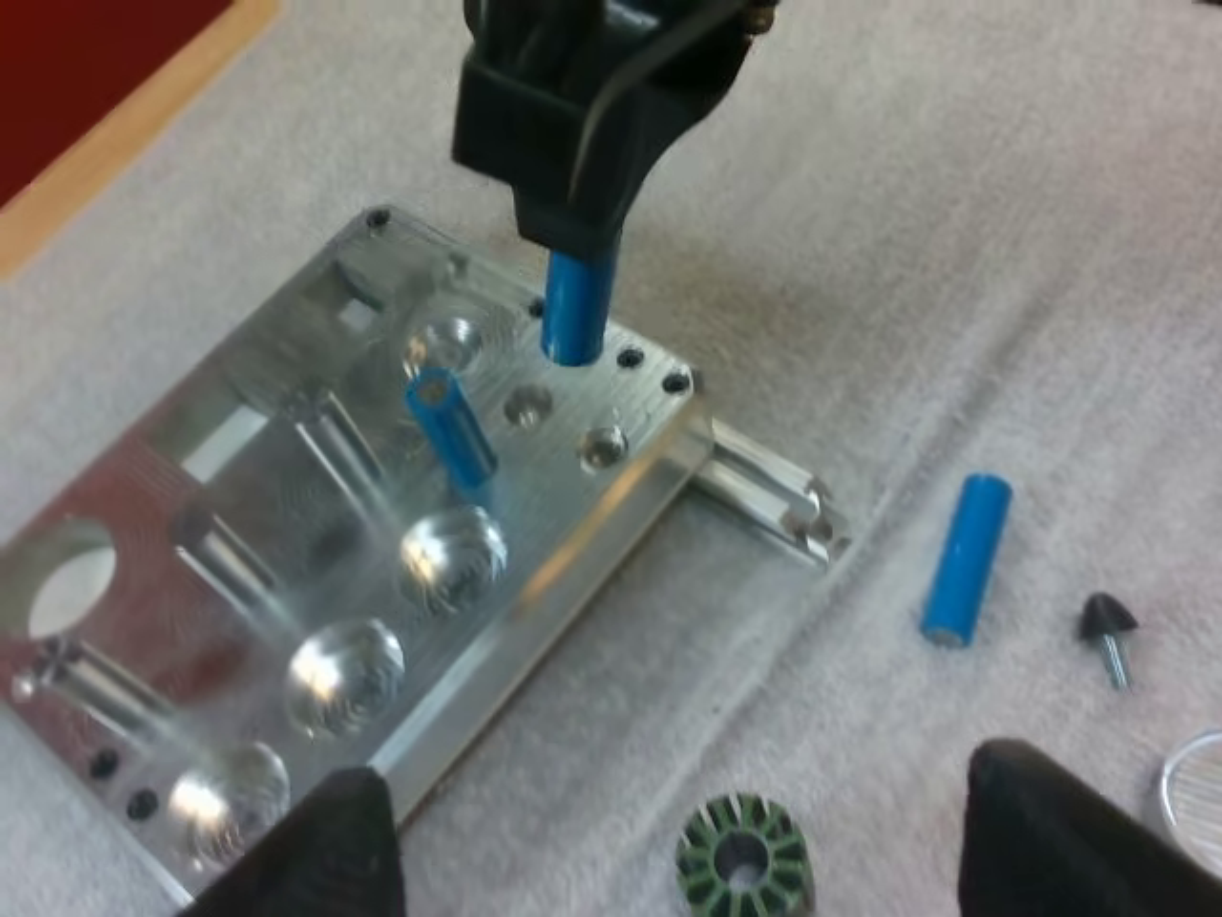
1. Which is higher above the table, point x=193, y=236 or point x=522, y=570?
point x=522, y=570
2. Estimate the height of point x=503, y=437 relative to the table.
5.7 cm
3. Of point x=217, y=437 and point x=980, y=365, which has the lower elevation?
point x=980, y=365
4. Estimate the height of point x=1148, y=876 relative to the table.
31.4 cm
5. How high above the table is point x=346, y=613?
5.7 cm
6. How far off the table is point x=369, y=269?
5.8 cm
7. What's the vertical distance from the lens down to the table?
39.9 cm
